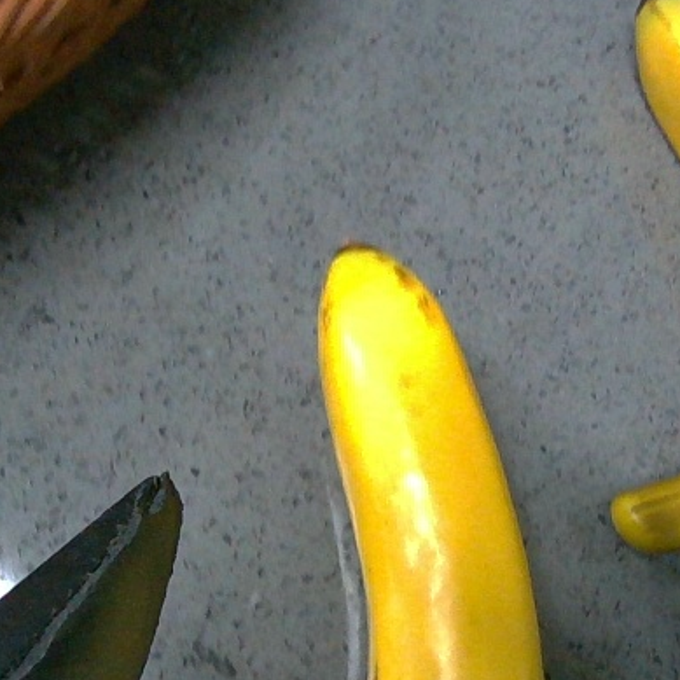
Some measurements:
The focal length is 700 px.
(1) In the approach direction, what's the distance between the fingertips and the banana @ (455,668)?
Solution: Approx. 0.007 m.
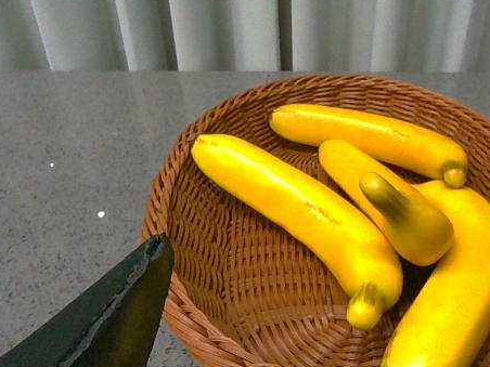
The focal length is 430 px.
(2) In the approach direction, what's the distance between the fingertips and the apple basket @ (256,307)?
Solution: Approx. 0.100 m.
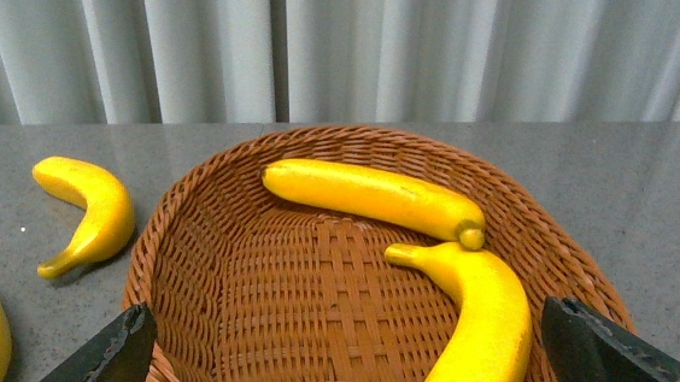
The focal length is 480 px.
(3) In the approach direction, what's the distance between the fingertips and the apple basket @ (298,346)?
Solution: Approx. 0.128 m.
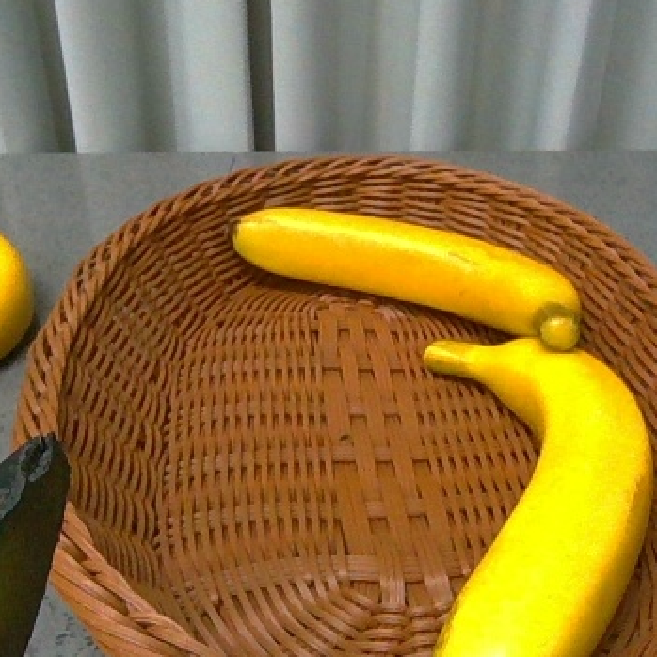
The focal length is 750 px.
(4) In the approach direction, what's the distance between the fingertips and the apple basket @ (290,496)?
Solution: Approx. 0.130 m.
